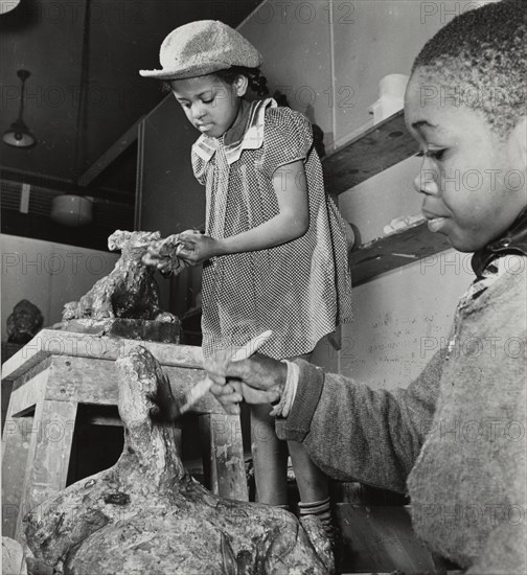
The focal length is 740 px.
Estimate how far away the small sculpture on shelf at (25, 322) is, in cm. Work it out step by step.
Edge pixels: (24, 299), (24, 344)
Physical size ≈ 24.1 cm
Size in pixels = 344 − 299 = 45 px
Depth = focal length × physical size ÷ size in pixels = 740 × 24.1 ÷ 45 = 396.3 cm
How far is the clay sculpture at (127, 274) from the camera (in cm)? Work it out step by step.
Edge pixels: (61, 318), (176, 318)
Physical size ≈ 27.3 cm
Size in pixels = 176 − 61 = 115 px
Depth = focal length × physical size ÷ size in pixels = 740 × 27.3 ÷ 115 = 175.7 cm
